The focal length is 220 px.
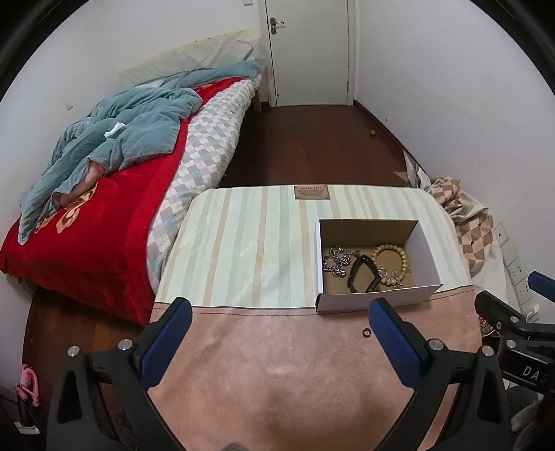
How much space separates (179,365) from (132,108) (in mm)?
1057

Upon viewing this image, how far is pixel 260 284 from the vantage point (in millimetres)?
331

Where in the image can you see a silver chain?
(335, 264)

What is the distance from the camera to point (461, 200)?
2.058ft

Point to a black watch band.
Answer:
(363,275)

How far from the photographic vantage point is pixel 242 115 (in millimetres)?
978

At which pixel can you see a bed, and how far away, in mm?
[102, 194], 459 mm

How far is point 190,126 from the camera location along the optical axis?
69.8 cm

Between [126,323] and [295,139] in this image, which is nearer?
[126,323]

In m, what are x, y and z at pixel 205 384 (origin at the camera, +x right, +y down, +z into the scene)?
(-0.102, 0.222, 0.229)

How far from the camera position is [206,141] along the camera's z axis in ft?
2.11

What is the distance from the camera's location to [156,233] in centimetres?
38.0

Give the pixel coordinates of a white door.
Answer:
(309, 51)

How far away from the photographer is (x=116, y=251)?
13.63 inches

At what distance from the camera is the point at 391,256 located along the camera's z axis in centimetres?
34.0

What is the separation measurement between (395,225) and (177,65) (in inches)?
92.78

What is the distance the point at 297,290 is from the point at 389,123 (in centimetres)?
171.8

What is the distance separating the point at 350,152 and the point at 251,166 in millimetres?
696

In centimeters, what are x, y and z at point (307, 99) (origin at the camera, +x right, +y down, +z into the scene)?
(32.3, -139.1, 206.2)

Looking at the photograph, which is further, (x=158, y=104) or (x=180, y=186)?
(x=158, y=104)

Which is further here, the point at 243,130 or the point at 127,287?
the point at 243,130

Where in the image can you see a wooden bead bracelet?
[395, 266]

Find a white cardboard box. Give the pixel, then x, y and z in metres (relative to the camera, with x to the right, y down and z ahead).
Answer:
[347,301], at (0.090, 0.097, 0.254)
